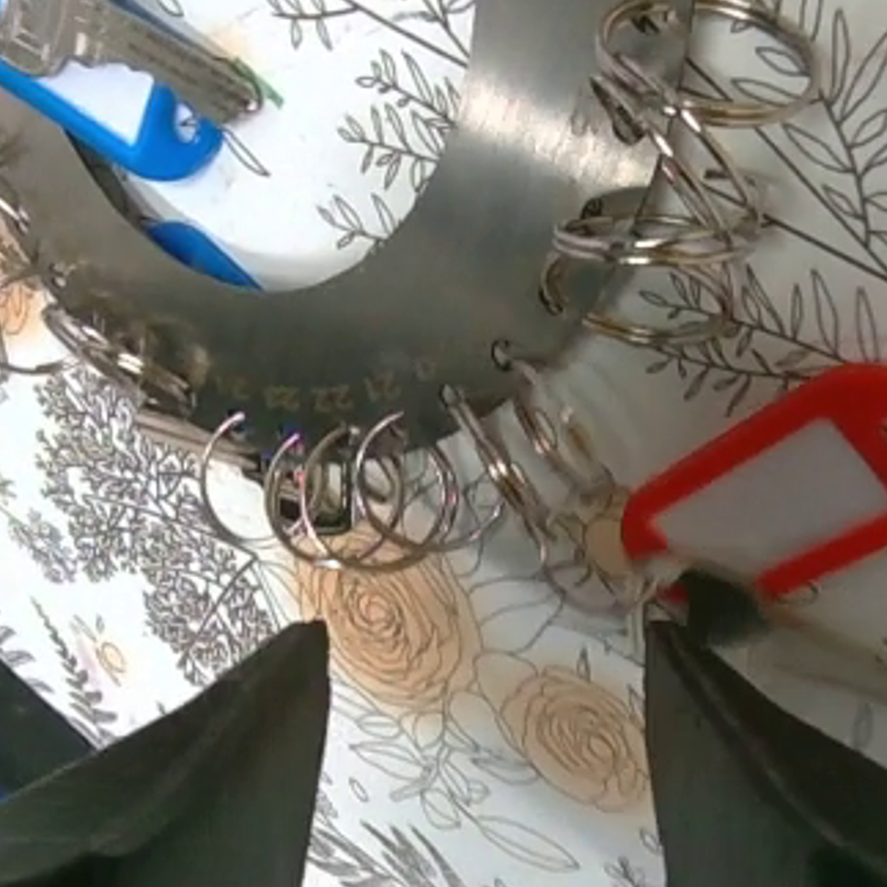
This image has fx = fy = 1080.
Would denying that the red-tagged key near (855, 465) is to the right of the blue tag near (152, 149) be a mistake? yes
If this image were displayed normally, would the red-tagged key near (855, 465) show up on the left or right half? right
